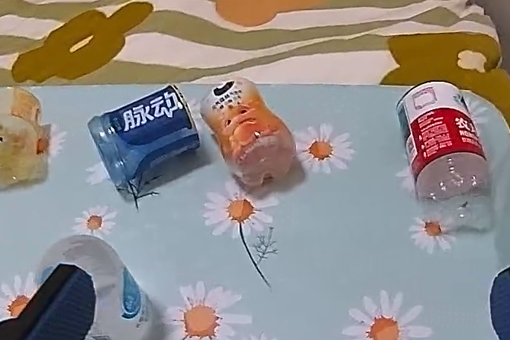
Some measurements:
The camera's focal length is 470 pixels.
[request] how wide is the blue bottle, more than 50 millimetres? Answer yes or no.
[reply] Yes
